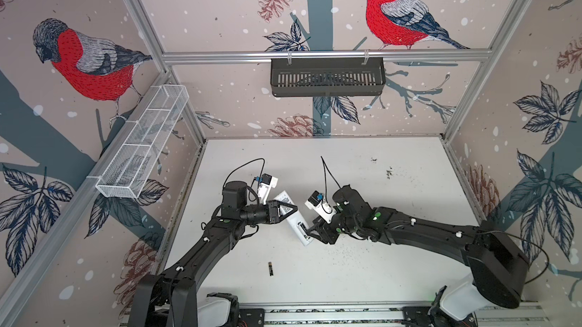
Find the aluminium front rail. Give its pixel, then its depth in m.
(317, 322), 0.761 m
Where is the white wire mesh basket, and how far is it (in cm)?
(130, 171), 73.2 cm
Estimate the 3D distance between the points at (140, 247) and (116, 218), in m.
0.154
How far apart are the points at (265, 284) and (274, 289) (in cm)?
3.2
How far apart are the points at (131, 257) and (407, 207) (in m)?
0.964
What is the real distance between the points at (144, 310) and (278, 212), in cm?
39.5
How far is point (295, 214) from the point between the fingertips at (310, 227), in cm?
6.5
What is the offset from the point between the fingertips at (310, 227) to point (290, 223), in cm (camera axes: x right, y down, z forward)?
-6.1, -1.9, -2.3
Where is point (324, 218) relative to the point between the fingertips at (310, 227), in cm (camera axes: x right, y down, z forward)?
4.1, -4.8, -8.5
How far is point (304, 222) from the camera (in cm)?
80.8
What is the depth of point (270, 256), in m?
0.884
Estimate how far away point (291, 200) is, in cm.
80.6
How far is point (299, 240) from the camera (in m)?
0.801
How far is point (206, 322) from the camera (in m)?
0.549
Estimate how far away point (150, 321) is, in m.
0.423
